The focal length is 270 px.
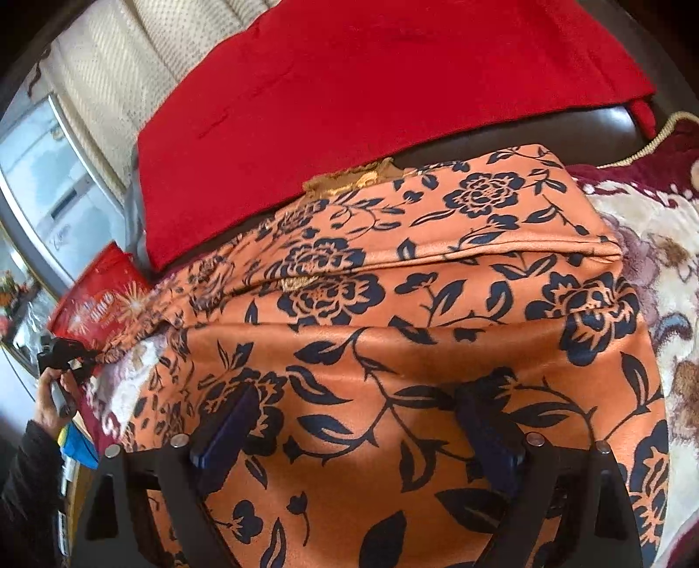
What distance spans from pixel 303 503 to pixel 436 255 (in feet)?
0.491

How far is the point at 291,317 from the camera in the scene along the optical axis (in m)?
0.166

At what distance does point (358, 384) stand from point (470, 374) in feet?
0.173

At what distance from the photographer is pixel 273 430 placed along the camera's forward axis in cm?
12.6

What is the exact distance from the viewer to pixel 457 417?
9.7 cm

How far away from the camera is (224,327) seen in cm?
17.1

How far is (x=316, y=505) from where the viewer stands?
9.2cm

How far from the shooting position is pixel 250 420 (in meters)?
0.100

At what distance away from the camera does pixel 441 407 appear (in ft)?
0.344

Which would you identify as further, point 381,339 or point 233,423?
point 381,339

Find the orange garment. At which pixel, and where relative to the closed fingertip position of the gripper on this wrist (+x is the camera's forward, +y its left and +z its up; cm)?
(393, 341), offset (-0.9, -1.8, 2.0)

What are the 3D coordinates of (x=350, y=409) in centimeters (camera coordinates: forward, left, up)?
(11.9, 0.1, -4.9)

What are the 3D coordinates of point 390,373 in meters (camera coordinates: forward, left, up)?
(0.121, -0.018, -0.032)

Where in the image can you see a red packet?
(101, 301)

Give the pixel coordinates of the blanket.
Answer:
[646,261]

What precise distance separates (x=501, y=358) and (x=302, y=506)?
0.358 ft

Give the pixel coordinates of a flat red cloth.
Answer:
(349, 88)

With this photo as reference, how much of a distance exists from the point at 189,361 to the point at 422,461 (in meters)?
0.198

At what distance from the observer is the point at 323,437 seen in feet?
0.375

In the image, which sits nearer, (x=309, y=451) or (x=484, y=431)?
(x=484, y=431)

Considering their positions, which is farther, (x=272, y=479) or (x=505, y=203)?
(x=505, y=203)
